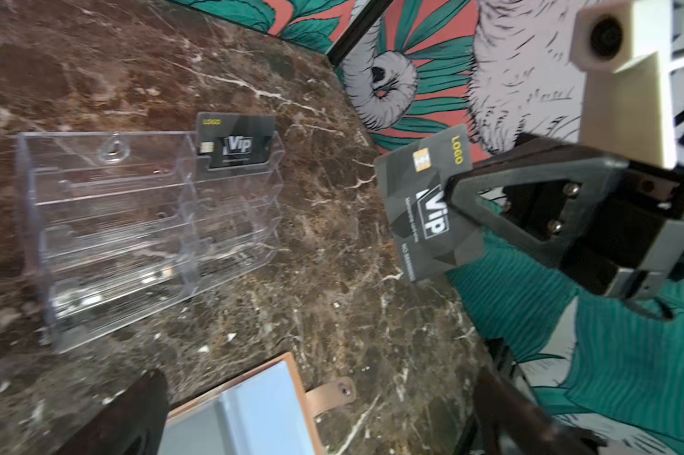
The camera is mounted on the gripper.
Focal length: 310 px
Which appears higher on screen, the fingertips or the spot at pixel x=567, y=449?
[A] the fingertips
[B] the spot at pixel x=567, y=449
[A] the fingertips
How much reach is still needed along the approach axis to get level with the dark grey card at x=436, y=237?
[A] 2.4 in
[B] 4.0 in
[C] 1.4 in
[B] 4.0 in
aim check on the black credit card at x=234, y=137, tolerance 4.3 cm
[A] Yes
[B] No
[B] No
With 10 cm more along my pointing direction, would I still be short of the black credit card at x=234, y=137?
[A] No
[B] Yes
[B] Yes
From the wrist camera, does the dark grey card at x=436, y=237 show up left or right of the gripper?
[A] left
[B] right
[B] right
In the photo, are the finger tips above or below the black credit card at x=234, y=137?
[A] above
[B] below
[B] below
